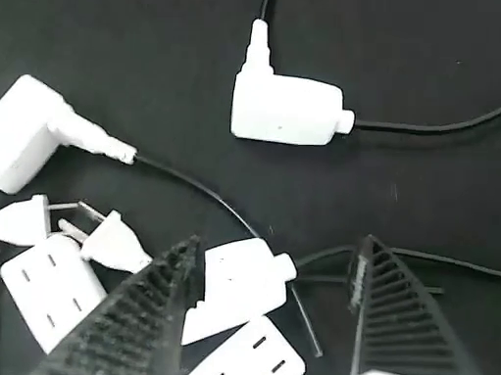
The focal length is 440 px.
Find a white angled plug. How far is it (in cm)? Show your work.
Position in the image: (285, 112)
Edges: (236, 77), (341, 91)
Apparent span = sqrt((341 - 236)**2 + (91 - 77)**2) = 106 px
True span ~ 4.9 cm
Distance = focal length * true span / apparent span = 440 * 4.9 / 106 = 20.3 cm
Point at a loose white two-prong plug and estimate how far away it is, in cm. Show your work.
Position in the image: (6, 223)
Edges: (7, 205), (19, 245)
Apparent span = sqrt((19 - 7)**2 + (245 - 205)**2) = 42 px
True span ~ 1.9 cm
Distance = focal length * true span / apparent span = 440 * 1.9 / 42 = 19.9 cm
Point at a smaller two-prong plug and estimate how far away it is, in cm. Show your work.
Position in the image: (115, 242)
Edges: (84, 257), (125, 224)
Apparent span = sqrt((125 - 84)**2 + (257 - 224)**2) = 53 px
True span ~ 2.3 cm
Distance = focal length * true span / apparent span = 440 * 2.3 / 53 = 19.1 cm
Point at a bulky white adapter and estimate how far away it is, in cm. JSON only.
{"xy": [17, 141], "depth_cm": 20.1}
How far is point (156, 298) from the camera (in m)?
0.105
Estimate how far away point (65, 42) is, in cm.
24.0
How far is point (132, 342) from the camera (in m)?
0.092
